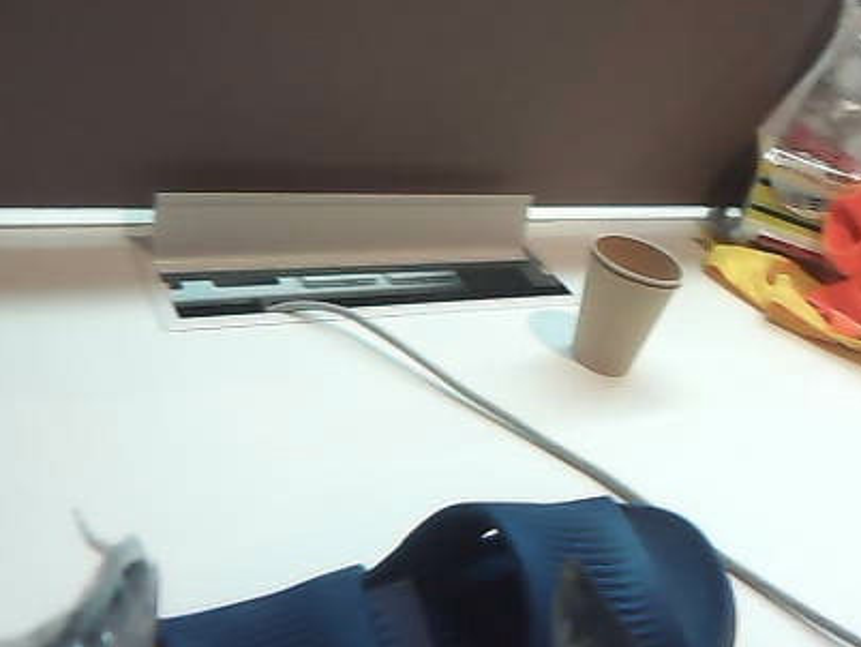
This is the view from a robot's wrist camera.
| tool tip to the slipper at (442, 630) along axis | 9.7 inches |
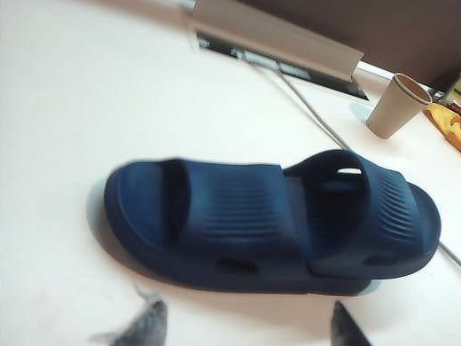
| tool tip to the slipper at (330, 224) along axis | 10.0 inches |
